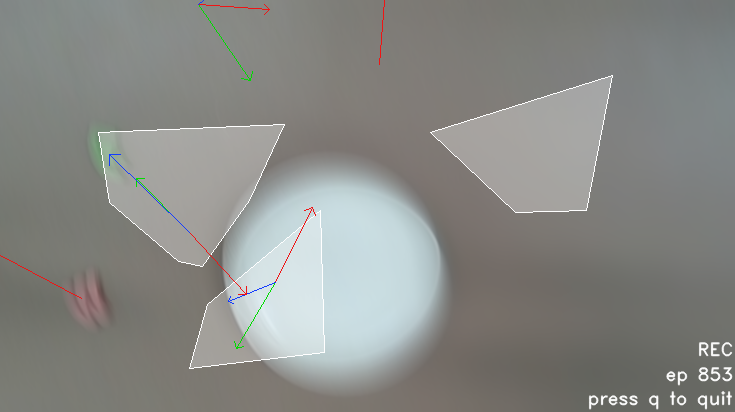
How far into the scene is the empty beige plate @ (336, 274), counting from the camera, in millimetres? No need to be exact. 546 mm
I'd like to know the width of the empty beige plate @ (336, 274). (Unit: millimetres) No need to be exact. 200 mm
